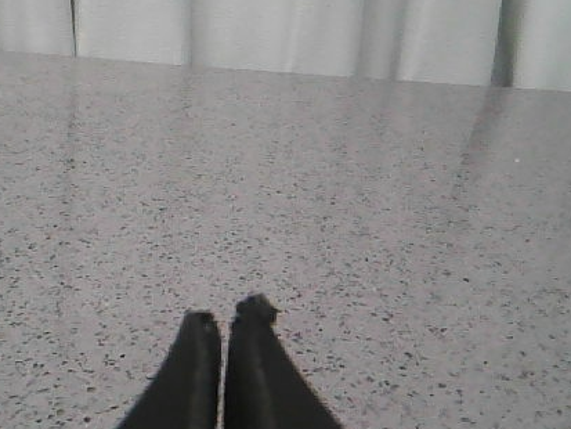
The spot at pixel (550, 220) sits 41 cm from the camera.
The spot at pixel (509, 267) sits 35 cm from the camera.
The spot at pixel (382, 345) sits 28 cm from the camera.
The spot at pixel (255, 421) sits 8 cm from the camera.
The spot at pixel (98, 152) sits 42 cm from the camera.
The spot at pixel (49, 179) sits 38 cm from the camera.
